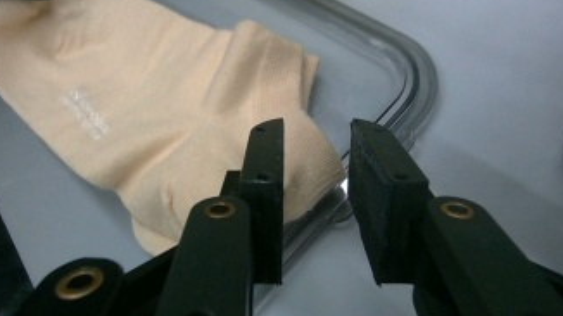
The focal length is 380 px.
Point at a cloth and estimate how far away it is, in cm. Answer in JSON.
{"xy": [142, 88], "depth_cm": 16.6}
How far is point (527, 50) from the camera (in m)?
0.14
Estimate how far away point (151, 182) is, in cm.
12.5
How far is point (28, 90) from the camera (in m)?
0.17
